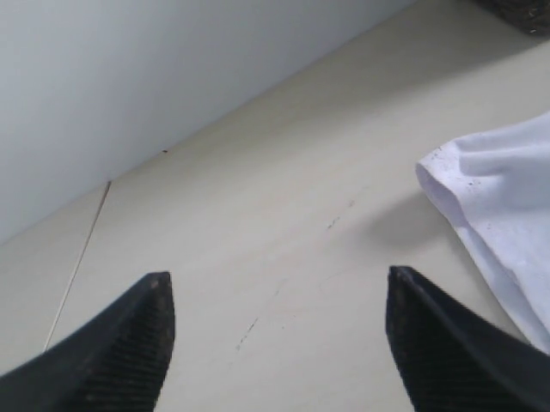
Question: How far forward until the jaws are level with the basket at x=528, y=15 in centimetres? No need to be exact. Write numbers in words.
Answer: Thirty-five centimetres

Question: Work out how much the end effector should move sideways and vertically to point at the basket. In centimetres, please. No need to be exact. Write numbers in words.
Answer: Right: twenty-five centimetres, up: eight centimetres

